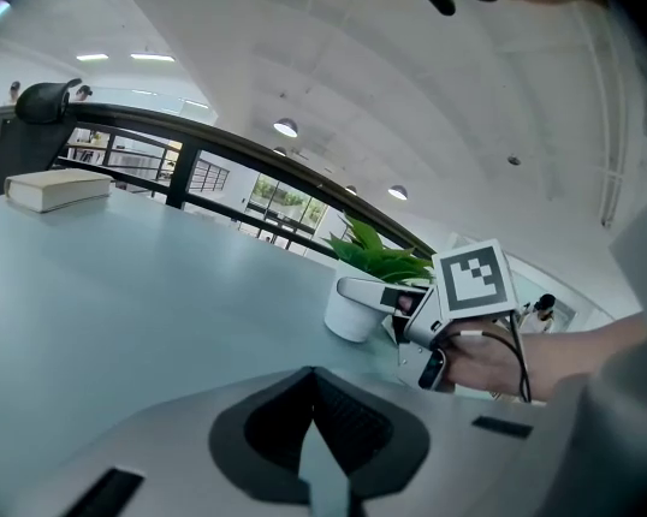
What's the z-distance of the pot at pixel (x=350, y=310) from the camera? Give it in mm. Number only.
243
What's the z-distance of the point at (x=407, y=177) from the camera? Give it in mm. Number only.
5310
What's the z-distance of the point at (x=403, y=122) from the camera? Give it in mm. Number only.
3295
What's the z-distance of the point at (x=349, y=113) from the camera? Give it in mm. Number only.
3783
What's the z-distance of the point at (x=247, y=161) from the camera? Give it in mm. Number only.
511
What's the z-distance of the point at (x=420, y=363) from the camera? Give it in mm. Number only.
166
